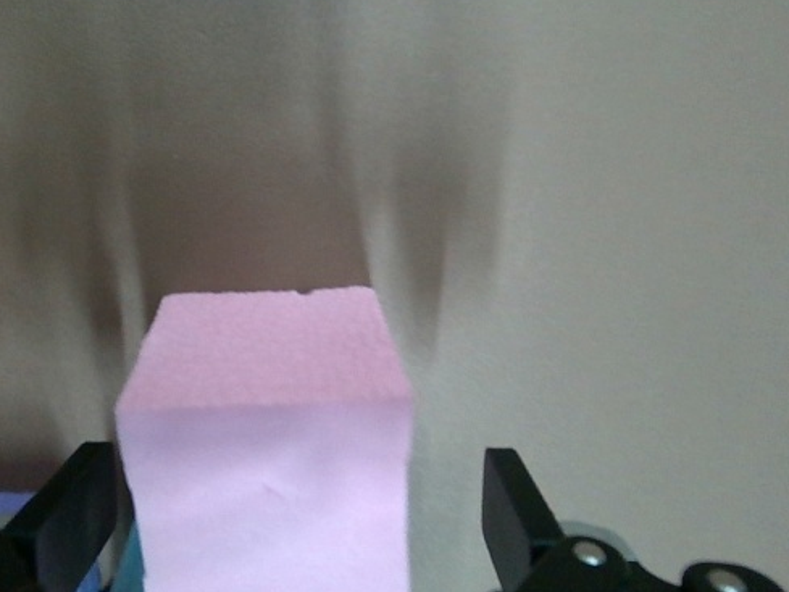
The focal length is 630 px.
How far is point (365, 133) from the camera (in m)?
0.168
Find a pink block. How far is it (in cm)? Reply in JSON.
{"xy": [265, 402], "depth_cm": 12.3}
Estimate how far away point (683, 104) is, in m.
0.175
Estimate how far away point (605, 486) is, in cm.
21.1
